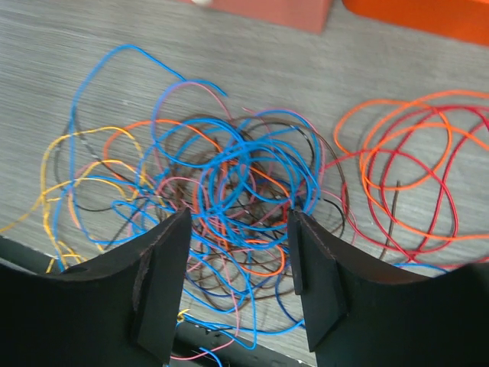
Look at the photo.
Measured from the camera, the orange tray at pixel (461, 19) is 18.3 centimeters away.
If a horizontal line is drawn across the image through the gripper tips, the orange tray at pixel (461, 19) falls above it.
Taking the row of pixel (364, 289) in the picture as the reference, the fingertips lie above it.
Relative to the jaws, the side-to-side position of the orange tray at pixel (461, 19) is 13.5 centimeters to the right.
